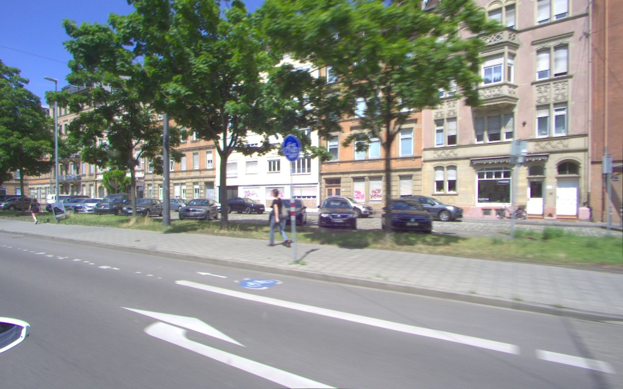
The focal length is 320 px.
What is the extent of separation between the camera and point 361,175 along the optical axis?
28015mm

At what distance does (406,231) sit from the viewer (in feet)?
40.4

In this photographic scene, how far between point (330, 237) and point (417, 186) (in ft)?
54.6

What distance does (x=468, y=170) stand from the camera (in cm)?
2340

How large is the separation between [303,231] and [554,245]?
8.29 metres

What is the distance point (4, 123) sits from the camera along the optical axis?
23.5 meters

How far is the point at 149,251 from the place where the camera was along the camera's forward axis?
9.91 metres

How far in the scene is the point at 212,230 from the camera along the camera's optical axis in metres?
13.0

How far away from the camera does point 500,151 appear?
22174 millimetres

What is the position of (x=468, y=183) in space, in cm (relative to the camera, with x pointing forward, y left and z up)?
(2340, -1147, 116)

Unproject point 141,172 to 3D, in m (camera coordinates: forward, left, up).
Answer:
(44.71, 23.84, 3.71)

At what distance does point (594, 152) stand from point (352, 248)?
19.3m

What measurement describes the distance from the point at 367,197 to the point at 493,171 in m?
9.68

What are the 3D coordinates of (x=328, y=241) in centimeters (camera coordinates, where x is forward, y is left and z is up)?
(1004, -53, -125)

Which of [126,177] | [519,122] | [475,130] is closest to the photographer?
[519,122]

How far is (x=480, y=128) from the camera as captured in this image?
23093mm

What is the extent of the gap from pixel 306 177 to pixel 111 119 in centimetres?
1730

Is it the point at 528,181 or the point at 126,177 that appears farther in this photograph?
the point at 126,177

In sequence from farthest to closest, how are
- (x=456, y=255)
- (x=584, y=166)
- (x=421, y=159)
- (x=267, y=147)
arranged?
(x=421, y=159)
(x=584, y=166)
(x=267, y=147)
(x=456, y=255)

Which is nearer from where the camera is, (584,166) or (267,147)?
(267,147)

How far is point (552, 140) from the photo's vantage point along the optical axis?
20486 mm

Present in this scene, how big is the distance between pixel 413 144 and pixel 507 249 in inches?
715

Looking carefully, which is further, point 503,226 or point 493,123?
point 493,123
